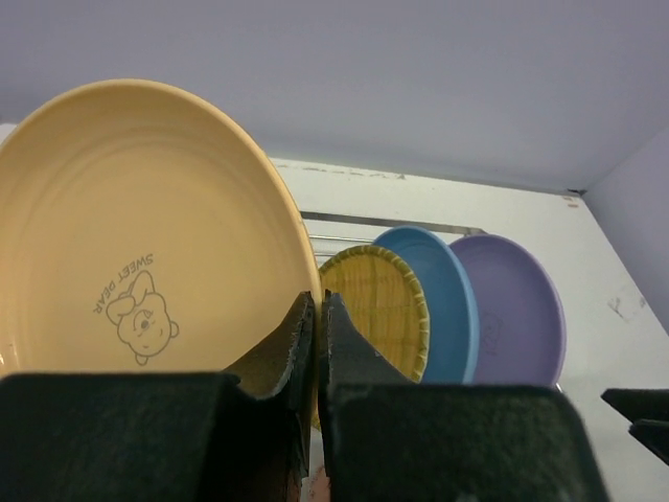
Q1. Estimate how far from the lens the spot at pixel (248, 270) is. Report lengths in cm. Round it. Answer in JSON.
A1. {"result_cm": 16}

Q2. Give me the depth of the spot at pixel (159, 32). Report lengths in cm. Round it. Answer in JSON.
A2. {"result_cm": 46}

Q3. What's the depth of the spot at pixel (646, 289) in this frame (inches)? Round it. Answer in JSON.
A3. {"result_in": 31}

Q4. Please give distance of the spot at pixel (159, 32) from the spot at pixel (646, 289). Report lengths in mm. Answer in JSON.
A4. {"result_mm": 914}

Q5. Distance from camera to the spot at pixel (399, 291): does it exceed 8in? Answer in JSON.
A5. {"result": true}

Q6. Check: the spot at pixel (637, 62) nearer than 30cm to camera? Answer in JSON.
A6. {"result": false}

